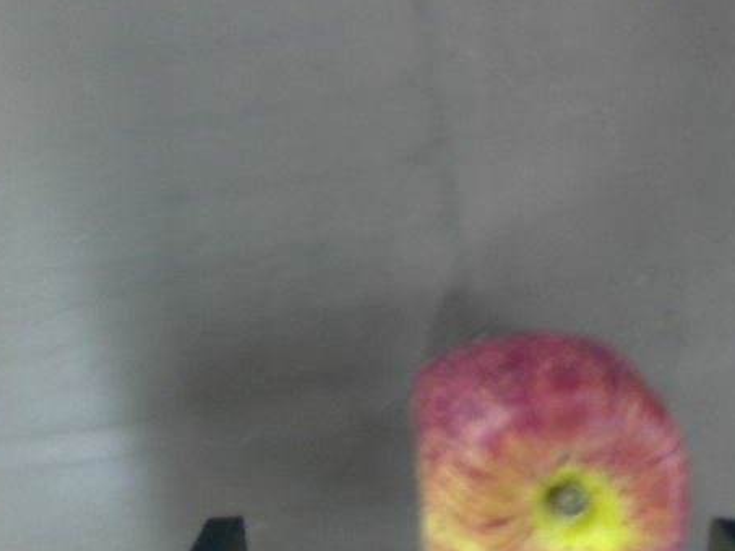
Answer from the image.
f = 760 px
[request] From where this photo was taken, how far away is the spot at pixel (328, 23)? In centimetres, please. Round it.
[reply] 20 cm
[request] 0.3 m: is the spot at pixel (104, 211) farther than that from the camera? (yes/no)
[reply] no
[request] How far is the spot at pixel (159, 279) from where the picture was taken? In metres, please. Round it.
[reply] 0.22 m
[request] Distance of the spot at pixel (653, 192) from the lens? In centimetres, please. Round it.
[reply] 21 cm
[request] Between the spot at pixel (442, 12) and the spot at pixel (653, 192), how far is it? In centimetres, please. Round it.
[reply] 8 cm
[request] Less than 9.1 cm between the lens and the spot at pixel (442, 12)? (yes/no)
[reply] no
